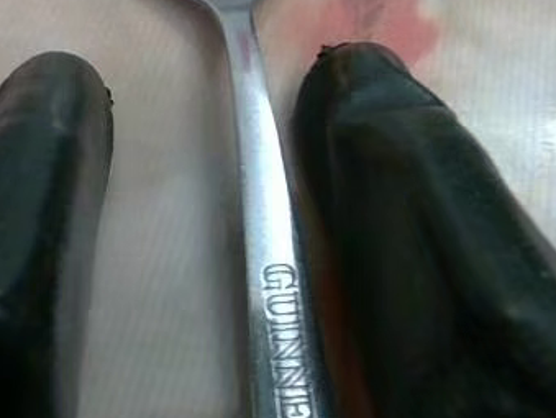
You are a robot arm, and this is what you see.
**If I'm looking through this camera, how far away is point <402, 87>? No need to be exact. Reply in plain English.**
Looks like 8 cm.

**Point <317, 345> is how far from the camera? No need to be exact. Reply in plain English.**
Depth: 8 cm.

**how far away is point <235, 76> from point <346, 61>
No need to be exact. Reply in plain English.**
Around 2 cm, point to point.

